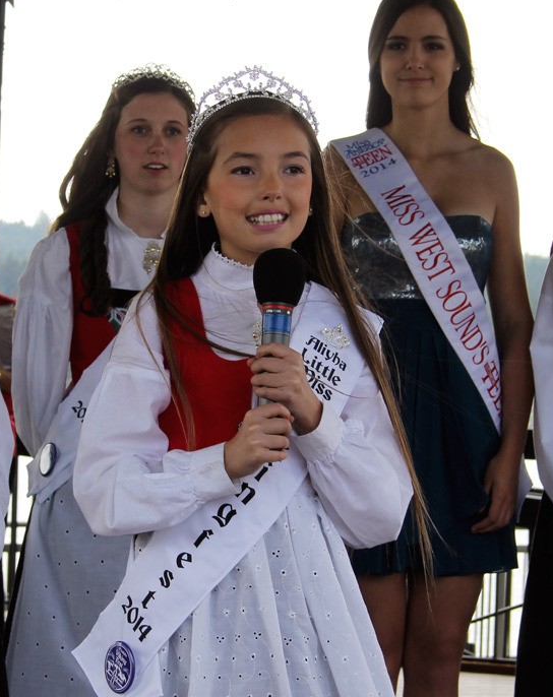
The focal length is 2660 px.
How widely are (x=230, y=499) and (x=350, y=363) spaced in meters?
0.30

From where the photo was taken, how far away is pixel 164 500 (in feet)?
9.73

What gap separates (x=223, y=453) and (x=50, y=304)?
1.95 metres

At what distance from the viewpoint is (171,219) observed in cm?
348

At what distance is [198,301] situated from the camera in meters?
3.32

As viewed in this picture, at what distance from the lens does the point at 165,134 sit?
497 centimetres

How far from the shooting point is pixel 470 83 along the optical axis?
4677mm

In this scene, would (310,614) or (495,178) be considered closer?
(310,614)

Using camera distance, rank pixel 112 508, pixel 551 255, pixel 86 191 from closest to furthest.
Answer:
pixel 112 508
pixel 551 255
pixel 86 191

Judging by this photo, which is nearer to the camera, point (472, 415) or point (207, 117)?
point (207, 117)

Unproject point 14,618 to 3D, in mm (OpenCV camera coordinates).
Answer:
(-482, 497, 4906)

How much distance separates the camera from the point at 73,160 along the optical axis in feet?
17.0

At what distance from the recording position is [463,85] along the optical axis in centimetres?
467

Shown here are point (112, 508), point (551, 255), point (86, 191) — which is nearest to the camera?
point (112, 508)

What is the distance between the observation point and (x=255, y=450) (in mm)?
2831

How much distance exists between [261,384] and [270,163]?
0.54 metres

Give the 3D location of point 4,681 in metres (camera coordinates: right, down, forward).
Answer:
(-0.41, 0.50, 3.97)

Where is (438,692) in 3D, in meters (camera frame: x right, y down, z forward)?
(0.26, 0.55, 4.27)

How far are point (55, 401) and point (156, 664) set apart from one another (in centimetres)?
194

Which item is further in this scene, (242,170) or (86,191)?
(86,191)

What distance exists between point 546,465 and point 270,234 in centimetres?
94

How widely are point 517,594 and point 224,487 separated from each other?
869cm

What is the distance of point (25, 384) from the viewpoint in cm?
490
